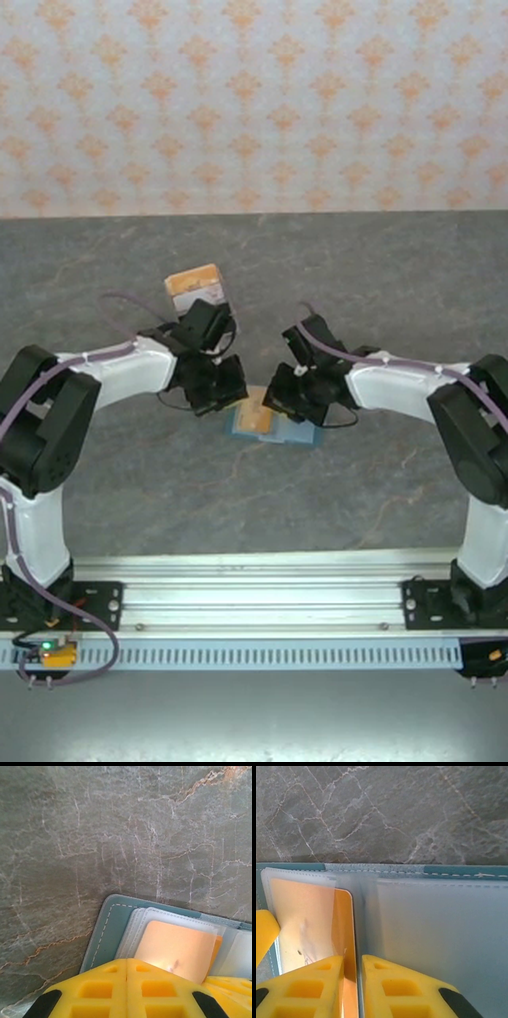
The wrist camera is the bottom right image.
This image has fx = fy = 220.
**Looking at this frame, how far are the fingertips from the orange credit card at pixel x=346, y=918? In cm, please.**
Close to 2.1 cm.

